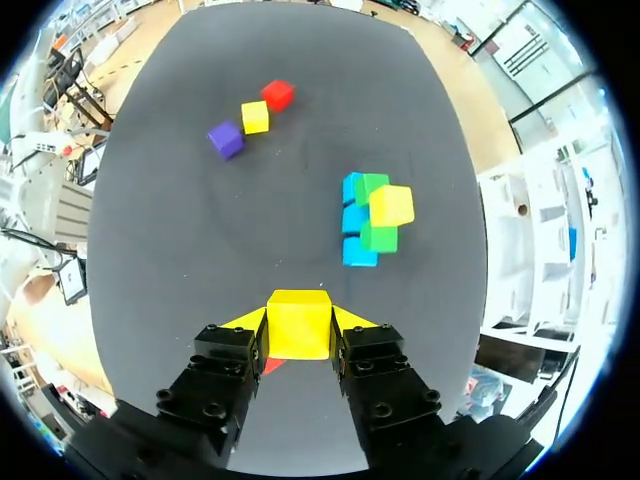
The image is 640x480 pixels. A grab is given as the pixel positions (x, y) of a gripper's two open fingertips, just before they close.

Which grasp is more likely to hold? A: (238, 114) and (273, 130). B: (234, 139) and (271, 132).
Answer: A

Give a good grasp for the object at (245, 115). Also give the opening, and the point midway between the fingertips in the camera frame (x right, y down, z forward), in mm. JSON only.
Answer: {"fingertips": [[235, 125], [275, 118]], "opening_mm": 52, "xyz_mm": [-65, -144, 240]}

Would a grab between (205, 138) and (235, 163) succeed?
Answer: Yes

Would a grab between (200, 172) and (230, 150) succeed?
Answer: No

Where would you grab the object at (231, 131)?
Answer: [[215, 125], [241, 166]]

